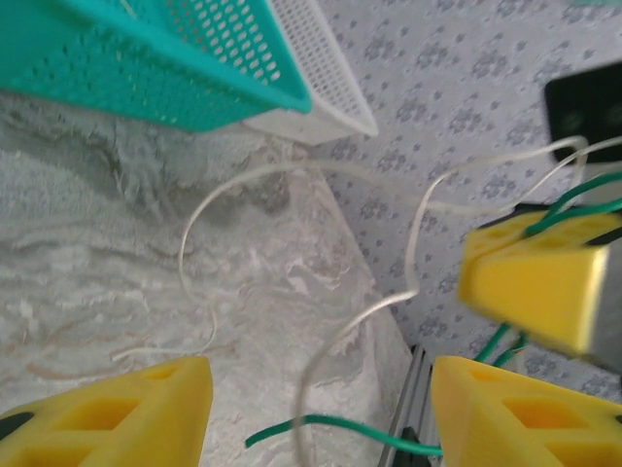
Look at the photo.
1. Suppose the picture is rotated 270 degrees counterclockwise. Is the teal basket located at [195, 65] then in the top or bottom half?
top
2. Imagine arms parked at each side of the frame. Which arm, left or right, would need to stretch more to reach the teal basket located at [195, 65]?
right
